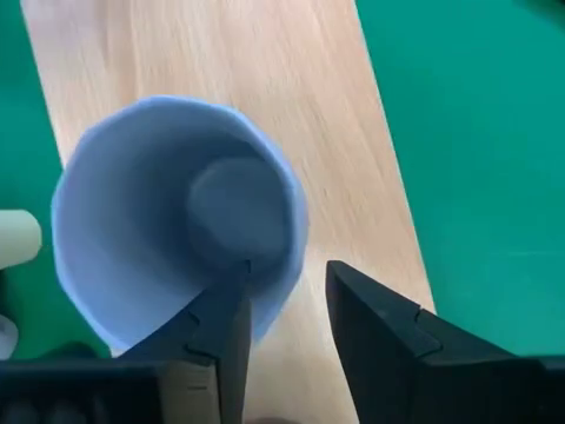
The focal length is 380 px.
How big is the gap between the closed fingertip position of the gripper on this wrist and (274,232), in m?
0.09

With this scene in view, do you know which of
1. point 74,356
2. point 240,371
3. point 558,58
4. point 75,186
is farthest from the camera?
point 74,356

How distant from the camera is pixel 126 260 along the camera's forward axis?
0.16 metres

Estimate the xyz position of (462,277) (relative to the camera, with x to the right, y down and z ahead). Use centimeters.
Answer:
(15.6, 5.7, 34.1)

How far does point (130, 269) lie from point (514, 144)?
32.0cm

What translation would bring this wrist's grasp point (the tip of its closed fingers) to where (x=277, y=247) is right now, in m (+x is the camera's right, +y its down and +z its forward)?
(-0.008, 0.000, 0.090)

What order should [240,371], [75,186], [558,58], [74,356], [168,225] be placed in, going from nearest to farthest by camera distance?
[240,371]
[75,186]
[168,225]
[558,58]
[74,356]

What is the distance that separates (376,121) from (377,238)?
0.06 meters

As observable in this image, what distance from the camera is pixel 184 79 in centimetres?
22.6

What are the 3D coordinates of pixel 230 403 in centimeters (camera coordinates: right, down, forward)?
(-0.9, 3.3, 6.6)

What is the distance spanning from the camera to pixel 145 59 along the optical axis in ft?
0.75

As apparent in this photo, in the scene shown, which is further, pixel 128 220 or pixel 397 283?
pixel 397 283

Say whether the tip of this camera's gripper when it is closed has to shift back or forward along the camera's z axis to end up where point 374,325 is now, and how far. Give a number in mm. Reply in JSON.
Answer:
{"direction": "back", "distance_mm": 32}

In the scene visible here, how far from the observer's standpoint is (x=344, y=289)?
94 millimetres

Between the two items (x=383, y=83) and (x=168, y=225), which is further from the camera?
(x=383, y=83)

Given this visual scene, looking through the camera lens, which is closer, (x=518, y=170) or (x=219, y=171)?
(x=219, y=171)

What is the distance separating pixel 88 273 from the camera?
13.8 cm

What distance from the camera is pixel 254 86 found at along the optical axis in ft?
0.72

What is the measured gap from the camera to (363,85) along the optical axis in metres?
0.21

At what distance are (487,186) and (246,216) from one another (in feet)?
0.77

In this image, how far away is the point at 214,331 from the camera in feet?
0.21

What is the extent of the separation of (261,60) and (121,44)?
0.295 ft

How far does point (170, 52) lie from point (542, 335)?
0.37m

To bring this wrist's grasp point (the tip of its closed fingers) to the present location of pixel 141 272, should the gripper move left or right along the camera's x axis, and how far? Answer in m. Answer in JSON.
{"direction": "left", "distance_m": 0.066}

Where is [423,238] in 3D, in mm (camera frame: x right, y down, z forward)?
(124, 23, 344)

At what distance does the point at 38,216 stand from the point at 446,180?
1.384 ft

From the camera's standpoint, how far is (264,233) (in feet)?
0.66
